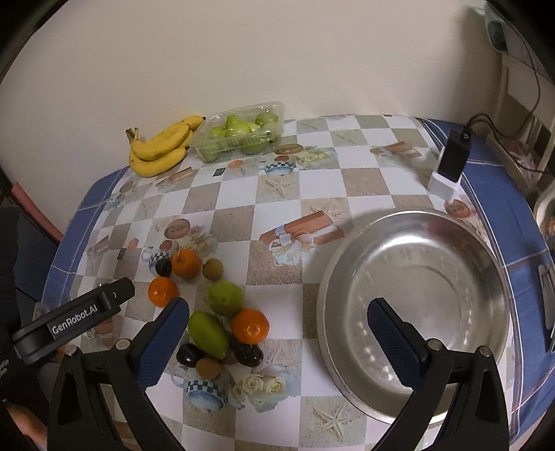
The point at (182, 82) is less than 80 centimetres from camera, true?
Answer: Yes
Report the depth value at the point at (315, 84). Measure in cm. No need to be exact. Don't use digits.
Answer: Thirty-six centimetres
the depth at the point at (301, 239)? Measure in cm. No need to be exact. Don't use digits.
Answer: Twenty-six centimetres
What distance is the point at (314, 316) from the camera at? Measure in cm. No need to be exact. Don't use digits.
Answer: Twenty-one centimetres
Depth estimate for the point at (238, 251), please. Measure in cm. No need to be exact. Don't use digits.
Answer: Twenty-seven centimetres
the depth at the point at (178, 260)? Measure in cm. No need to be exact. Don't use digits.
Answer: Twenty-five centimetres
